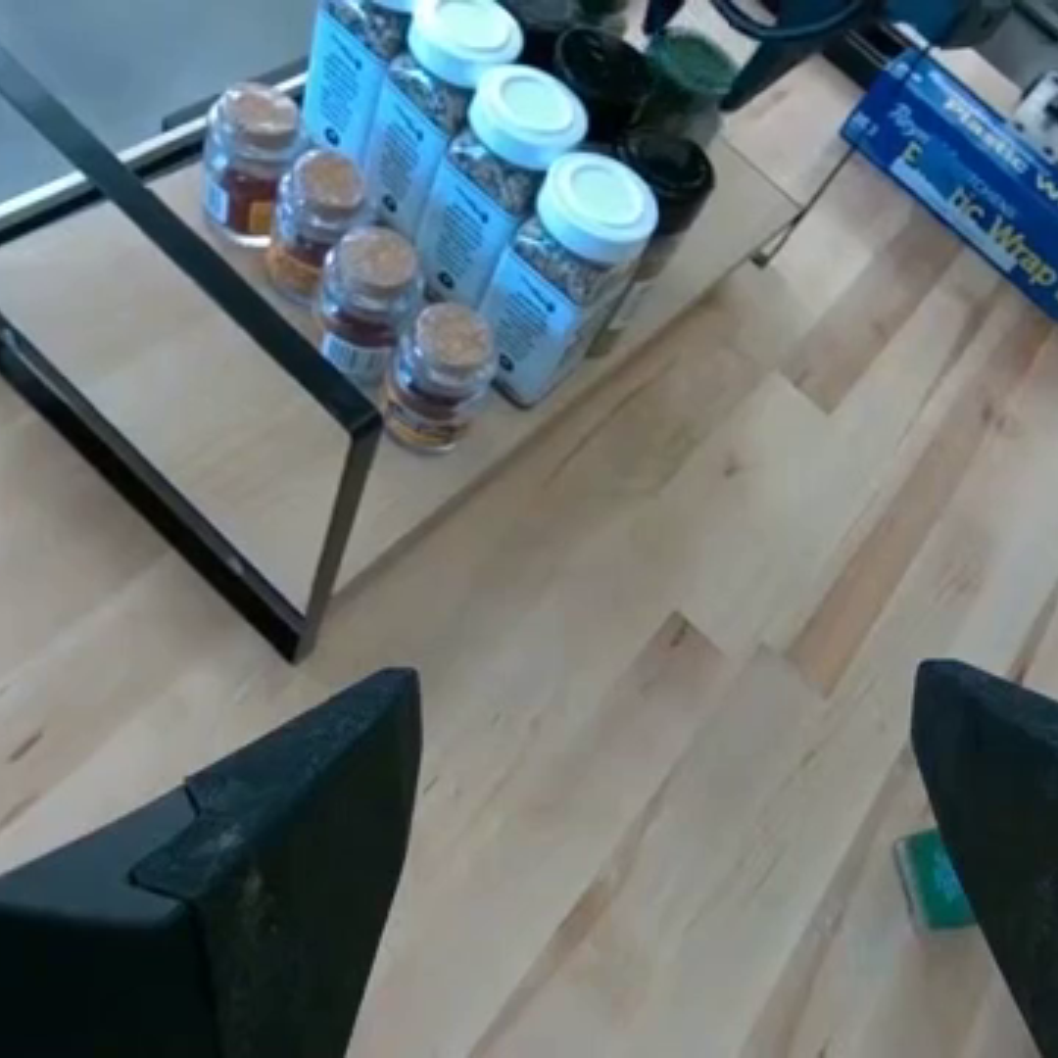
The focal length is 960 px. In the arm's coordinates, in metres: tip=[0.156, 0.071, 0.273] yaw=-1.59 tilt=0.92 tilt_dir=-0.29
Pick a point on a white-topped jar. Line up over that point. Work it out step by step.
White-topped jar: at (527, 119)
Spot straight below the gripper: (338, 967)
Offset right in the image ~ 0.019 m
Offset up in the image ~ 0.282 m
Image right, in the arm's axes = (cos(yaw), sin(yaw)) = (cos(-1.59), sin(-1.59)) = (-0.019, -1.000)
Image up, in the arm's axes = (-sin(yaw), cos(yaw)) = (1.000, -0.019)
Move = offset right * image right + offset up * image up = 0.019 * (-0.019, -1.000) + 0.282 * (1.000, -0.019) = (0.282, -0.024) m
Goal = tip + move = (0.156, 0.071) + (0.282, -0.024) = (0.438, 0.047) m
Length of the move = sqrt(0.282**2 + (-0.024)**2) = 0.283 m
Lined up before the move (within 0.02 m)? 0.283 >= 0.02, so no
